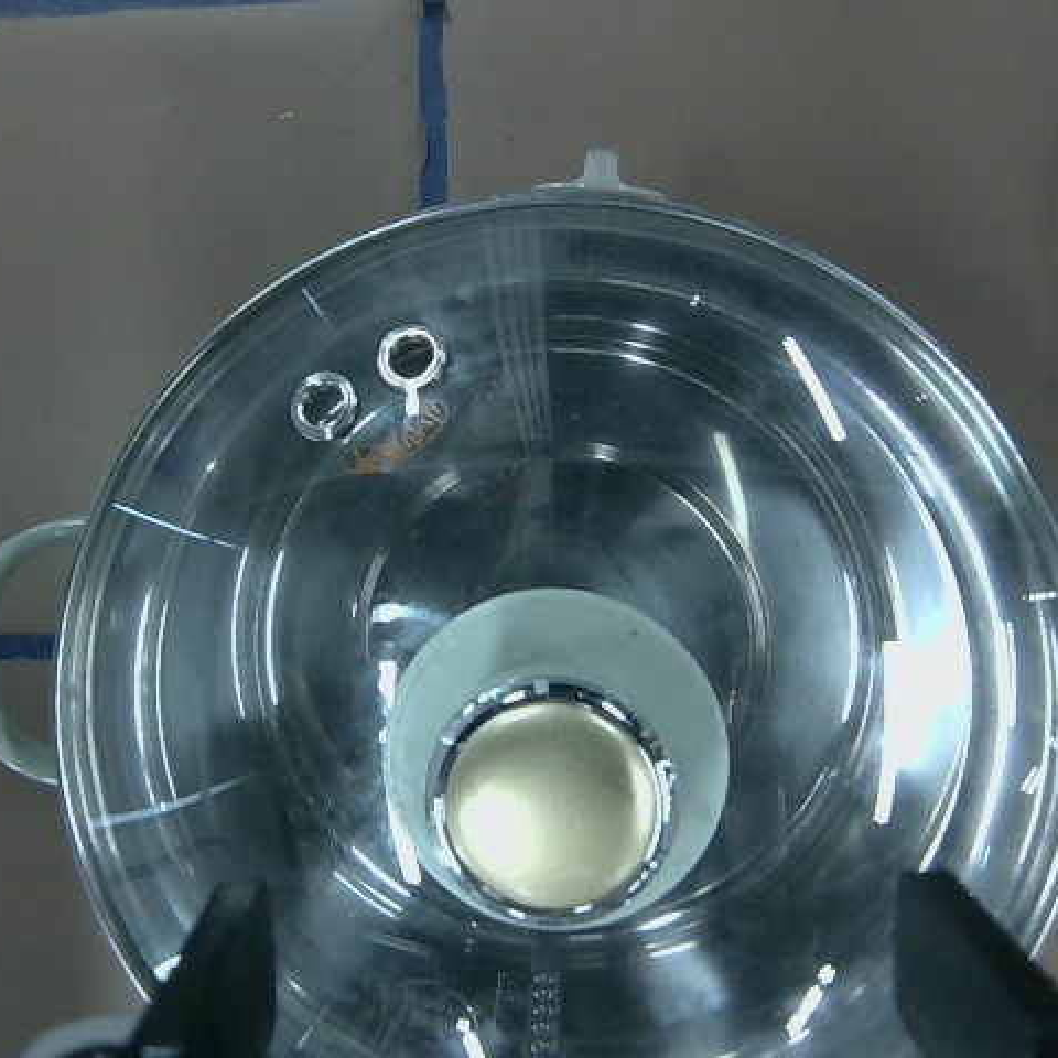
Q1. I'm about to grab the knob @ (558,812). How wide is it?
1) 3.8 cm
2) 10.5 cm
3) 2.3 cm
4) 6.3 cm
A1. 1)

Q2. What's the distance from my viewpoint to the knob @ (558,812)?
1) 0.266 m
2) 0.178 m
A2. 2)

